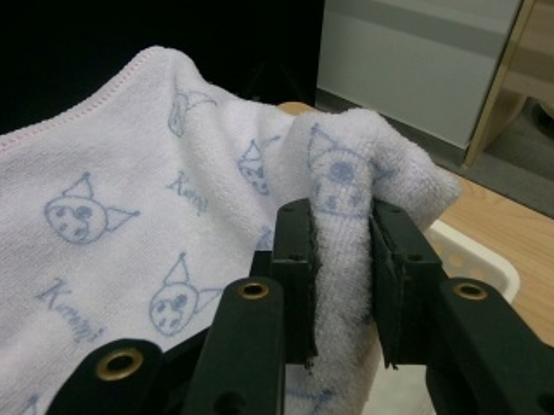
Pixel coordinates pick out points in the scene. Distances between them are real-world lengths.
The straight-line distance between the spot at pixel x=61, y=312 and the spot at pixel x=97, y=28 is 102 cm.
The camera is separated from the spot at pixel x=482, y=61 by 114 cm.
The estimated depth of the spot at pixel x=61, y=313 from the camera is 11 cm.
In the depth comparison of the spot at pixel x=541, y=140 and the spot at pixel x=97, y=28, the closer one is the spot at pixel x=97, y=28.
A straight line from the spot at pixel x=541, y=140 to the spot at pixel x=482, y=61 would be 60 cm long.
The spot at pixel x=250, y=287 sits 7 cm from the camera.
